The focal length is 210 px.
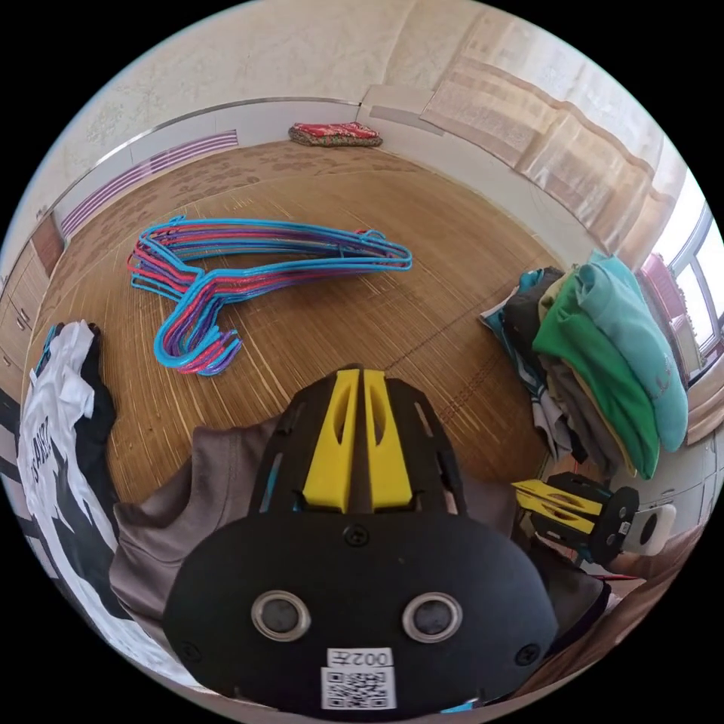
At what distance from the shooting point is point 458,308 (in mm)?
353

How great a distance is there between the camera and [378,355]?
10.69 inches

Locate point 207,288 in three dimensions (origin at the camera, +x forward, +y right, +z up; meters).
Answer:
(0.186, -0.173, 0.087)

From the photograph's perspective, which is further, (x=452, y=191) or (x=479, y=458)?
(x=452, y=191)

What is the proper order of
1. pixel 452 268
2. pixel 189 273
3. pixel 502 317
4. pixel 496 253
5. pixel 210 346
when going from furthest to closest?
pixel 496 253, pixel 452 268, pixel 502 317, pixel 189 273, pixel 210 346

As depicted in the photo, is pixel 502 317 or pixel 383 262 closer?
pixel 383 262

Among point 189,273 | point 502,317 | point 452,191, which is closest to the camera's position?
point 189,273

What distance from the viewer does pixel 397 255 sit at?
276 mm

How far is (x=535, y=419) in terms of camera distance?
0.273 meters

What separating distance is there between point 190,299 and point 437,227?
0.598m

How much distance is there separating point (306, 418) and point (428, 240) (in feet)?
1.698

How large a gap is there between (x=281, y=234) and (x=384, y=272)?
0.182m

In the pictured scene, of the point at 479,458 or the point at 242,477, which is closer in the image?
the point at 242,477

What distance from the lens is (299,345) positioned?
0.836 ft

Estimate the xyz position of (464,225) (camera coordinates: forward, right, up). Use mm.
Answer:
(561, 320, 465)

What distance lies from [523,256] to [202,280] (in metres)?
0.889

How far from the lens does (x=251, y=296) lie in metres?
0.264

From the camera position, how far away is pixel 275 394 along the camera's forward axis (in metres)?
0.222

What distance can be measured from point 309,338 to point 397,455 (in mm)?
216

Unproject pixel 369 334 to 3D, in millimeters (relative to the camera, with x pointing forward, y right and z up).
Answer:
(285, 5, 45)

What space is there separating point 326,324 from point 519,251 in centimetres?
78.8

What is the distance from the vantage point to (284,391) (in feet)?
0.738

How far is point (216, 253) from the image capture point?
285 millimetres
